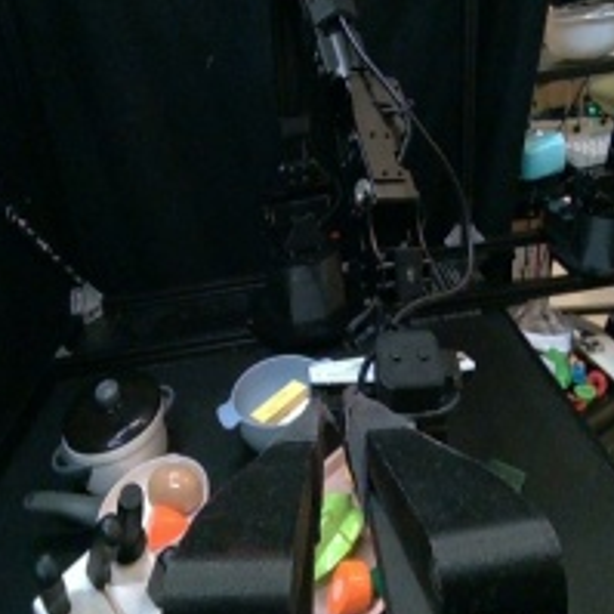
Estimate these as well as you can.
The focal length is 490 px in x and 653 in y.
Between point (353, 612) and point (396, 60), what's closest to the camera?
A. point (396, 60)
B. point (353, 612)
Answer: B. point (353, 612)
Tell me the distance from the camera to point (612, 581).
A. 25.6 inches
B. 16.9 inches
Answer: B. 16.9 inches
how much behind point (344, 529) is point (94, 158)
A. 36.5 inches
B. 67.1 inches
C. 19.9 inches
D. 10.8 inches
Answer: C. 19.9 inches
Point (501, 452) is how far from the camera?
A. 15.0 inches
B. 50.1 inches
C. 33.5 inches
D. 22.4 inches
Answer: D. 22.4 inches
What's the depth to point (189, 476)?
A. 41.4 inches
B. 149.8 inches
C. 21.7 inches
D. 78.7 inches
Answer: C. 21.7 inches
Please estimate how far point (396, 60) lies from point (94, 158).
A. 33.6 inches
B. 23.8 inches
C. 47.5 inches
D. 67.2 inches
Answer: B. 23.8 inches
